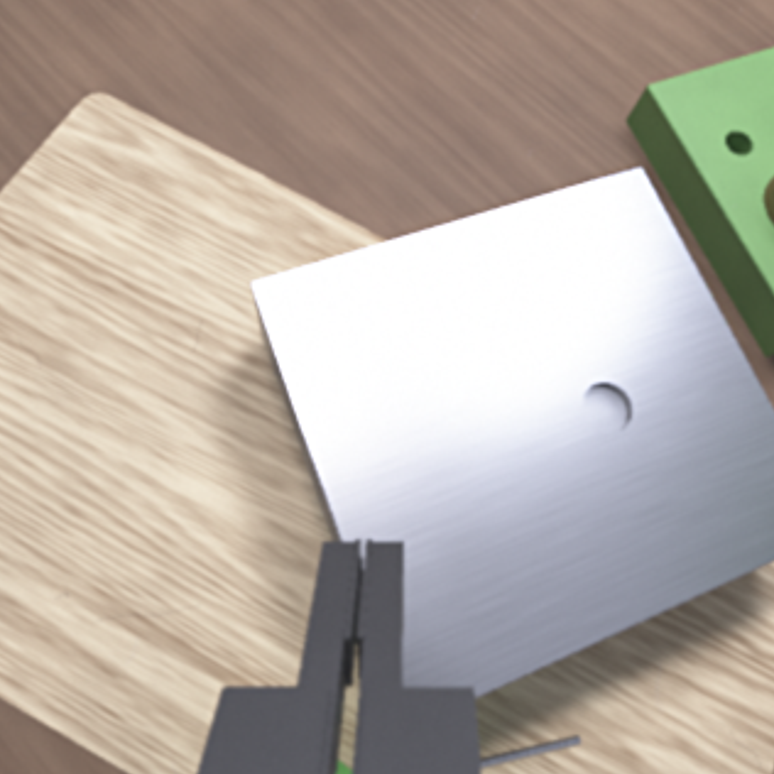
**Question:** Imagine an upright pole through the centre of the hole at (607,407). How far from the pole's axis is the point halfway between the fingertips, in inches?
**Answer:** 3.9 inches

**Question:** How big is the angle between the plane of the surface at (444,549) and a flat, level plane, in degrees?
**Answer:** 0 deg

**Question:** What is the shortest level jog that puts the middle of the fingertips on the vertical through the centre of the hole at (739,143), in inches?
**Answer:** 9.7 inches

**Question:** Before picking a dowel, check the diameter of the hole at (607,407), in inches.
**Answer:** 0.7 inches

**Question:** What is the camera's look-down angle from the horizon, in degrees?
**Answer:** 73 deg

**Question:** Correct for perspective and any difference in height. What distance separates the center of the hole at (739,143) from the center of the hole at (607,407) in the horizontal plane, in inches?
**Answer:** 5.9 inches

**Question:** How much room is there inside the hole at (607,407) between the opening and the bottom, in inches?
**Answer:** 0.2 inches

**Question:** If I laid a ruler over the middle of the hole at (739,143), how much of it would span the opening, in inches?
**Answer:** 0.5 inches

